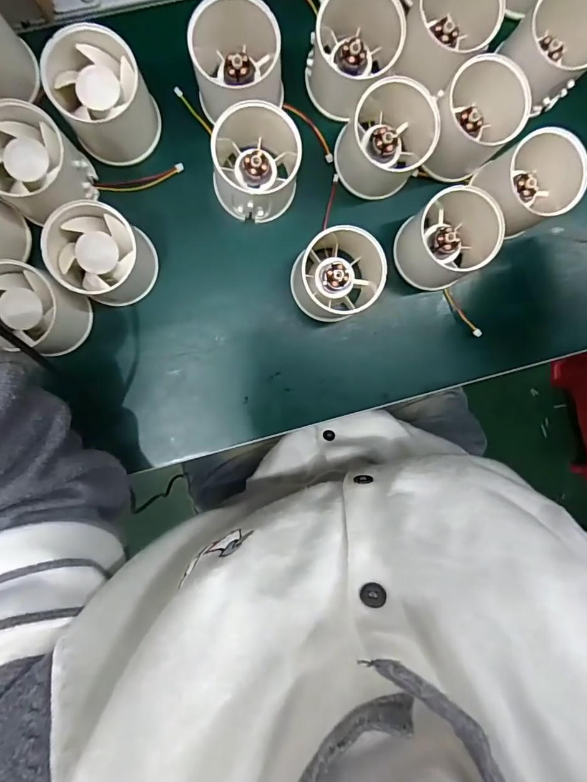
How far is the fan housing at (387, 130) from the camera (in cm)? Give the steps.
Opposite edges: (422, 85), (352, 195)
Actual size ≈ 8.3 cm
Apparent size = √((422 − 352)² + (195 − 85)²) = 130 px
Focal length ≈ 430 px
Depth = focal length × actual size ÷ apparent size = 430 × 8.3 ÷ 130 = 27.5 cm
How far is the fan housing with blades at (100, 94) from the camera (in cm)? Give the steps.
Opposite edges: (65, 26), (134, 165)
Actual size ≈ 9.4 cm
Apparent size = √((134 − 65)² + (165 − 26)²) = 155 px
Depth = focal length × actual size ÷ apparent size = 430 × 9.4 ÷ 155 = 26.1 cm
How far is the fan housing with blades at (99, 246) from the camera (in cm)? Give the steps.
Opposite edges: (41, 255), (157, 255)
Actual size ≈ 7.2 cm
Apparent size = 157 − 41 = 116 px
Depth = focal length × actual size ÷ apparent size = 430 × 7.2 ÷ 116 = 26.7 cm
